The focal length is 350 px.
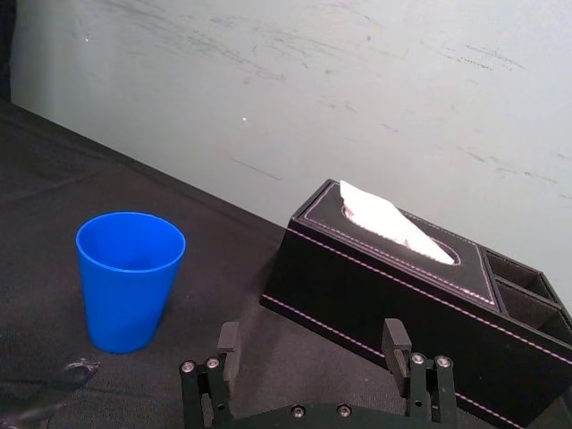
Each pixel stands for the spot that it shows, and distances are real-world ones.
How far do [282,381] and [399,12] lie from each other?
558mm

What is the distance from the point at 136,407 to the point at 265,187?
552 millimetres

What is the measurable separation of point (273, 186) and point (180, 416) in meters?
0.544

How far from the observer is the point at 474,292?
267 mm

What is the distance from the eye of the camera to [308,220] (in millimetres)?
286

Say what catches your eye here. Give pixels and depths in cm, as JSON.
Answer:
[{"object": "blue cup", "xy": [130, 280], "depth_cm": 19.8}]

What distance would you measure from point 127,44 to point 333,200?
643 millimetres

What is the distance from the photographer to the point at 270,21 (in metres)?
0.616

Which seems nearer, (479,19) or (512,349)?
(512,349)

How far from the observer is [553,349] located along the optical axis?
246mm

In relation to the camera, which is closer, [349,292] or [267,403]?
[267,403]

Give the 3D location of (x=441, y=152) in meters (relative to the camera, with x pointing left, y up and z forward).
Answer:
(-0.260, 0.115, 0.597)

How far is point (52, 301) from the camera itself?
258 millimetres

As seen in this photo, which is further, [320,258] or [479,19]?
[479,19]

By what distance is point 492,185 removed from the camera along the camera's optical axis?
59.0cm

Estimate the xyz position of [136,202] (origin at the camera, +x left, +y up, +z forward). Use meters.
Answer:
(0.177, 0.020, 0.404)

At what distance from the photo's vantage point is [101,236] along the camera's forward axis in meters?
0.233

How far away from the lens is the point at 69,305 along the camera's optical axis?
0.854 ft
